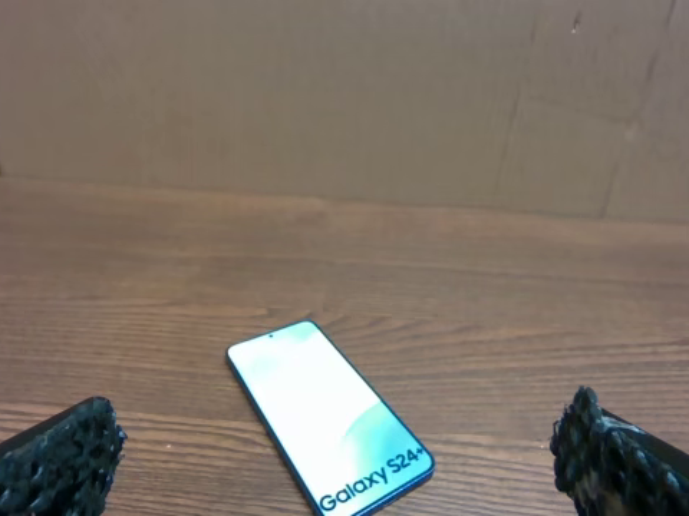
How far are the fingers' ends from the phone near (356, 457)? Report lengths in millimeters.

194 mm

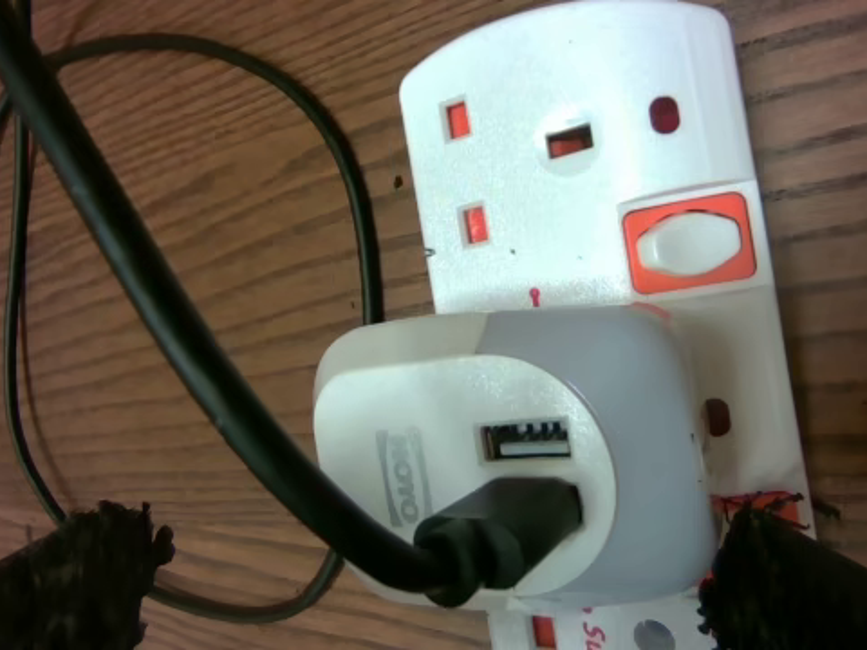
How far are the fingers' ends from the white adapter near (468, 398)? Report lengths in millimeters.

25 mm

